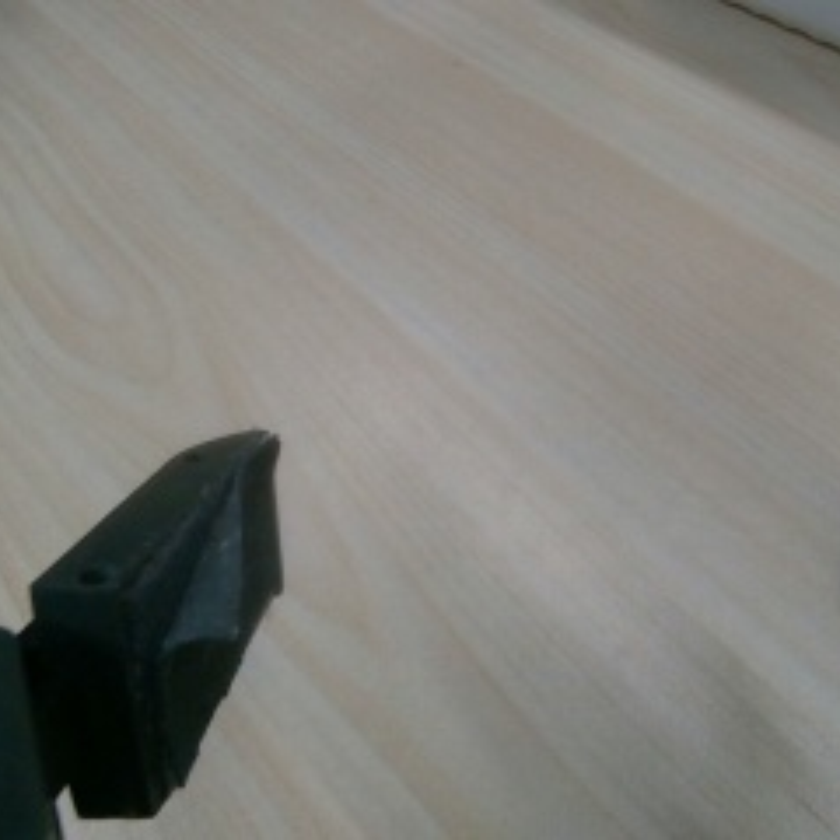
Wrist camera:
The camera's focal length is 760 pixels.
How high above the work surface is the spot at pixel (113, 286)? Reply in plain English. Measured up from the work surface, the spot at pixel (113, 286) is at 0.0 cm.
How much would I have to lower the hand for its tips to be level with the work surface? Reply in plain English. To bring its tips level with the work surface, the hand must descend 3.5 cm.
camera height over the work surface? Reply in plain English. The lens's height over the work surface is 13.3 cm.
